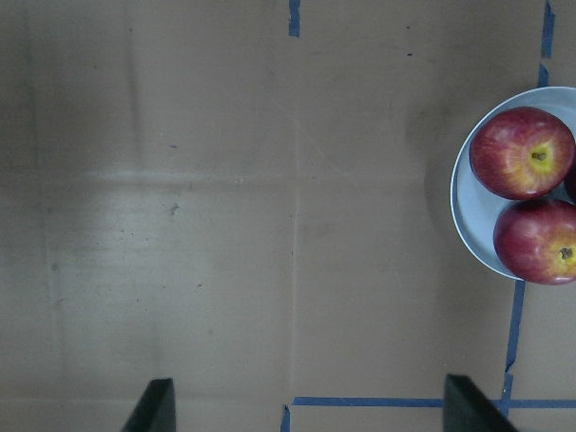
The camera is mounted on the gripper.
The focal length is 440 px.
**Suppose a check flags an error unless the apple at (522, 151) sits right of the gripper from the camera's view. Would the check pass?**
Yes

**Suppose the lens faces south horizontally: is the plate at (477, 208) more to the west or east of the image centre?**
West

